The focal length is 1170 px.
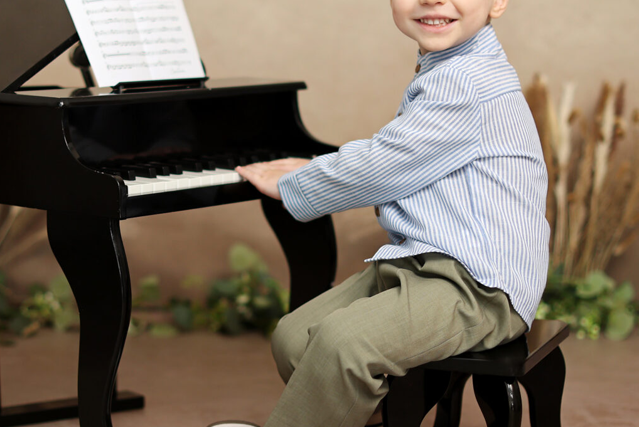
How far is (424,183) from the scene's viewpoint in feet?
8.23

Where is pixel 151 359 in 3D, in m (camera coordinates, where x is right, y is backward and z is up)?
(-0.58, -4.05, -0.51)

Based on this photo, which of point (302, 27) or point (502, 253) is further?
point (302, 27)

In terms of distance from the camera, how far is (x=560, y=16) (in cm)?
473

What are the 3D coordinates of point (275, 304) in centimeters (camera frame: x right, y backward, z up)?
(-17, -450, -35)

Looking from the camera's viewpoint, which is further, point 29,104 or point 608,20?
point 608,20

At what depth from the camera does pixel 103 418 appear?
2.65 m

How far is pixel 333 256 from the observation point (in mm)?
3282

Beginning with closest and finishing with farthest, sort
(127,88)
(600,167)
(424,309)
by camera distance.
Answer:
(424,309) → (127,88) → (600,167)

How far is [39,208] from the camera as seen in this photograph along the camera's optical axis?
2641mm

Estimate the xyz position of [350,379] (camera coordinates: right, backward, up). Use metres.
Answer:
(0.06, -2.41, -0.34)

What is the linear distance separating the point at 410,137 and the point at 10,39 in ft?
3.34

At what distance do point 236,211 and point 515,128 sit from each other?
2.39m

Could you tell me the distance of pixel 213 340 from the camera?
435 cm

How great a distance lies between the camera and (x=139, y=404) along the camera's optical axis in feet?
11.3

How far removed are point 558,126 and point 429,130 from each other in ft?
7.16

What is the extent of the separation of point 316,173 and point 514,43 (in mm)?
2357

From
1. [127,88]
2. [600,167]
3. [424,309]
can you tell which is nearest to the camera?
[424,309]

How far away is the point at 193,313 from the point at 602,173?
5.41 ft

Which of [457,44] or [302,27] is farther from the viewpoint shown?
[302,27]

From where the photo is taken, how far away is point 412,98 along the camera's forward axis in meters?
2.56

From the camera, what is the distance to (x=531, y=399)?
2870mm

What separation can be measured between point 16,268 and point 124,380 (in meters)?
1.19
